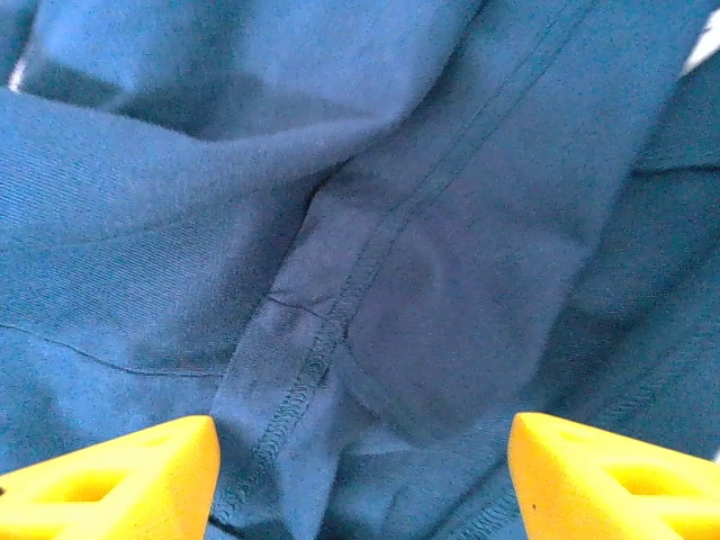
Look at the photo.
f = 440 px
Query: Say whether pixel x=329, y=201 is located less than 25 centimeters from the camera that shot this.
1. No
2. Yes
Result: 2
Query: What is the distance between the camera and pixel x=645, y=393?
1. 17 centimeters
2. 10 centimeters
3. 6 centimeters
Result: 2
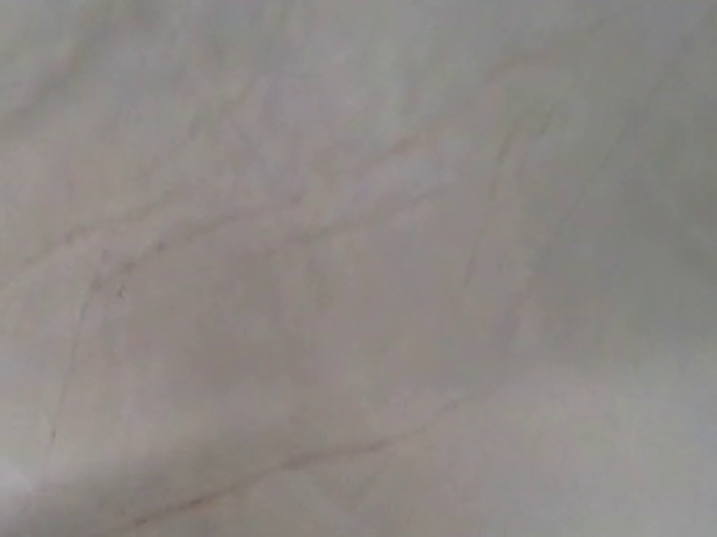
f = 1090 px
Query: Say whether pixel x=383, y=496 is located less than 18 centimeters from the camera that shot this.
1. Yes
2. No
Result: 1
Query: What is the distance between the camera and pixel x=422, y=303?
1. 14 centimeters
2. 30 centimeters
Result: 1
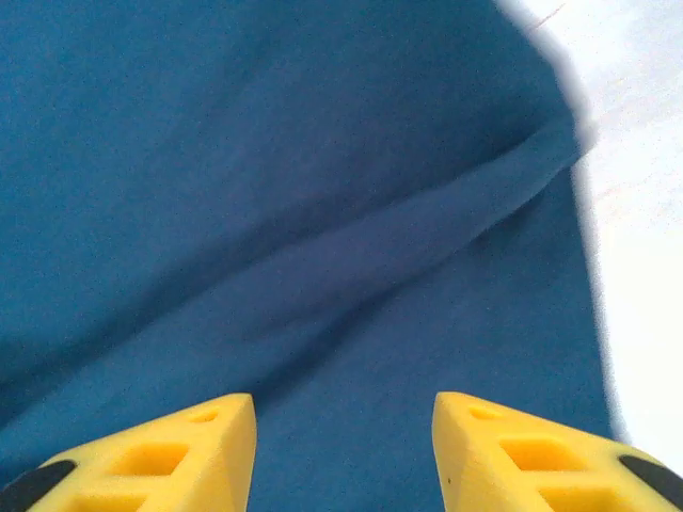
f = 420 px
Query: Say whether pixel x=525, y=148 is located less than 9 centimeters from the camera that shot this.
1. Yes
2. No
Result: 2
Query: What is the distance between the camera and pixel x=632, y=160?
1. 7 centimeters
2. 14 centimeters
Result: 2
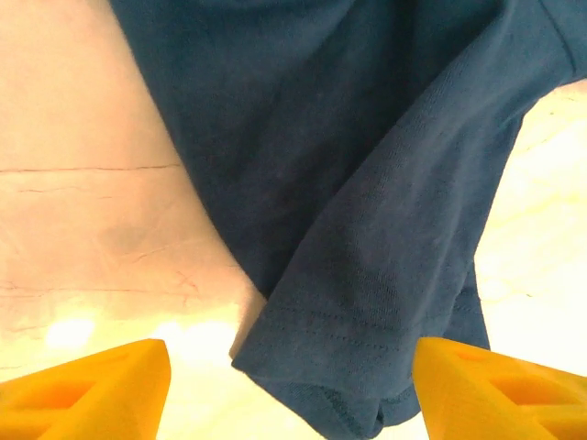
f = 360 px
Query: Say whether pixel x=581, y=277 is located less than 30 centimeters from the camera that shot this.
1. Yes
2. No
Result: 1
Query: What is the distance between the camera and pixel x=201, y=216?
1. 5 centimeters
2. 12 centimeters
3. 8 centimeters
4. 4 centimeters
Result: 2
